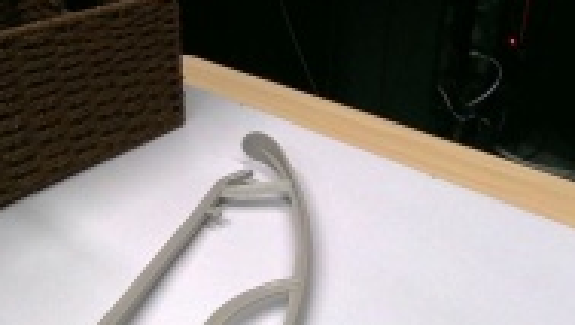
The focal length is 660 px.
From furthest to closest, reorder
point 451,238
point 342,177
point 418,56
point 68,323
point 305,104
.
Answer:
1. point 418,56
2. point 305,104
3. point 342,177
4. point 451,238
5. point 68,323

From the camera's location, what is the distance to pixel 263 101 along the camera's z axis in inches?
26.51

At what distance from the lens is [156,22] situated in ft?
1.73

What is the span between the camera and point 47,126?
0.47 metres

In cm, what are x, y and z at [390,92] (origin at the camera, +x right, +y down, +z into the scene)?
(24.5, -16.9, 163.2)

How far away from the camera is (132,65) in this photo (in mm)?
520

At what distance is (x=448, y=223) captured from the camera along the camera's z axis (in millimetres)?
450

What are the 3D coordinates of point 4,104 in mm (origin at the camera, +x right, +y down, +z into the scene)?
(-195, -40, 439)

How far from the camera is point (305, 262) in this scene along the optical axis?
400 mm

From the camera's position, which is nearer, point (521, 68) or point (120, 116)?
point (120, 116)

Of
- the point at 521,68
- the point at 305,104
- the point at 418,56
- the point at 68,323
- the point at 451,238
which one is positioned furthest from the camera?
the point at 521,68

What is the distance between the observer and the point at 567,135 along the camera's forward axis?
1.77 meters

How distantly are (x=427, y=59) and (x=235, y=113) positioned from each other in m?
1.03

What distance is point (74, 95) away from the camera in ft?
1.58

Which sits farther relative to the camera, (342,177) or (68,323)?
(342,177)

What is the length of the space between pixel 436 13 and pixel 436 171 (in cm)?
99.8

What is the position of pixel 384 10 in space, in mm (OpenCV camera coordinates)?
(220, -350, 1556)

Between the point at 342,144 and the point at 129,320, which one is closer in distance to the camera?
the point at 129,320

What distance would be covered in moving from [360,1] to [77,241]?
4.174ft

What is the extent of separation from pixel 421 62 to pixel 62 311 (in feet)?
4.25

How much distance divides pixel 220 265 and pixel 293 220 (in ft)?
0.22

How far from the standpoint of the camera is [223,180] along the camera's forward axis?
483 mm

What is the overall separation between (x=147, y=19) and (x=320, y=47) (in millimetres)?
1174
